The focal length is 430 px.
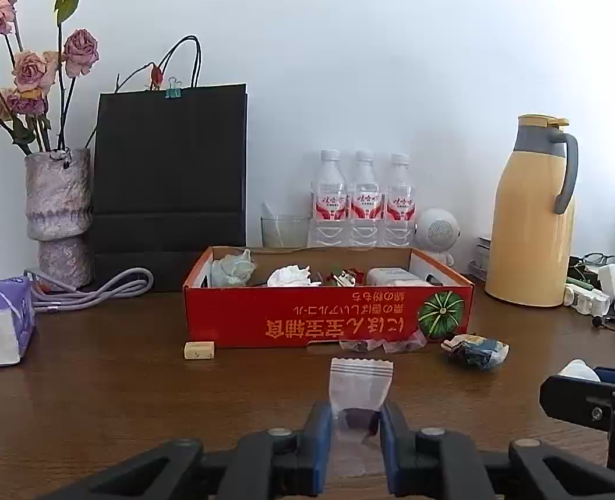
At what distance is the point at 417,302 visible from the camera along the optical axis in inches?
18.55

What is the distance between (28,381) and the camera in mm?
367

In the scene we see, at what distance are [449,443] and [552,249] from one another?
620mm

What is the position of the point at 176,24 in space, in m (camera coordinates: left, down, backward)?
(0.248, -0.417, -0.700)

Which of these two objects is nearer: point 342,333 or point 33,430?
point 33,430

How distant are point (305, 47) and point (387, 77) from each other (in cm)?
16.0

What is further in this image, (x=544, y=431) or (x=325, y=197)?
(x=325, y=197)

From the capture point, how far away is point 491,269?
68.0 cm

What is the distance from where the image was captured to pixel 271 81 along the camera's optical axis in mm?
738

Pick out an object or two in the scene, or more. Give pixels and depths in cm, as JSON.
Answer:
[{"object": "small wrappers", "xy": [382, 345], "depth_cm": 47.2}, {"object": "red box", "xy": [300, 323], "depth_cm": 46.3}]

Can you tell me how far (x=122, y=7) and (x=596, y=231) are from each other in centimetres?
111.2

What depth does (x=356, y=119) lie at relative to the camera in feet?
2.511

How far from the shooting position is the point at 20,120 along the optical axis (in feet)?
1.945

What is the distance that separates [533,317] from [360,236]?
32.0cm

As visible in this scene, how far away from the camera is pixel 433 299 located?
472mm

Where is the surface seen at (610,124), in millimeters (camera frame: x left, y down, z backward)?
(-686, -320, -804)

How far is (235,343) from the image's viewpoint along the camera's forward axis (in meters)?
0.462

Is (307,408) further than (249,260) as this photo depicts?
No
